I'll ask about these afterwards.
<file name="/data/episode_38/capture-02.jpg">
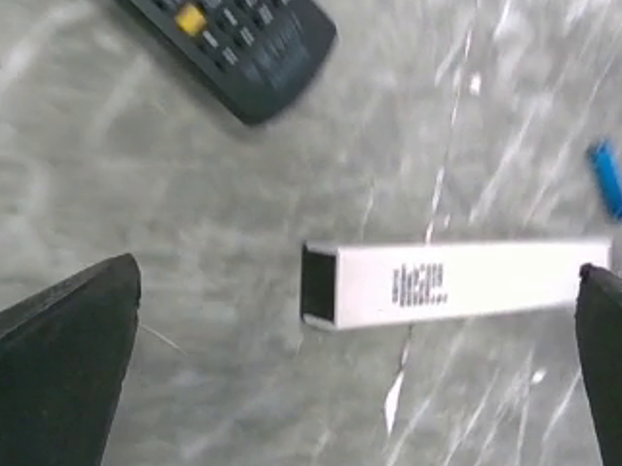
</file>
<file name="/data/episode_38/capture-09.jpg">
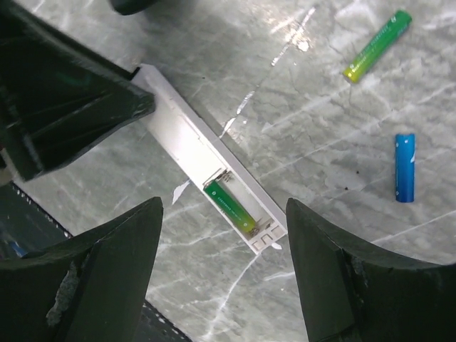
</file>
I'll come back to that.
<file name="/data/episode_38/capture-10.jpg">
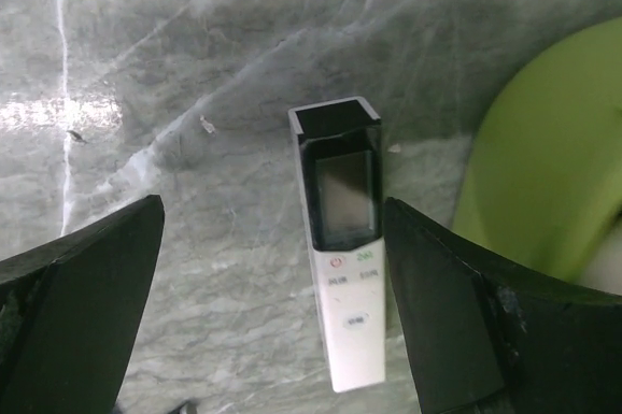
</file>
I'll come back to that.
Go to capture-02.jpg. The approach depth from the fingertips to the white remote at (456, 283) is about 7.9 cm.
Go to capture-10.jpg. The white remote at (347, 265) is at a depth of 16.9 cm.
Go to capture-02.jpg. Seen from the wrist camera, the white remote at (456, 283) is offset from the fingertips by 3.3 cm right.
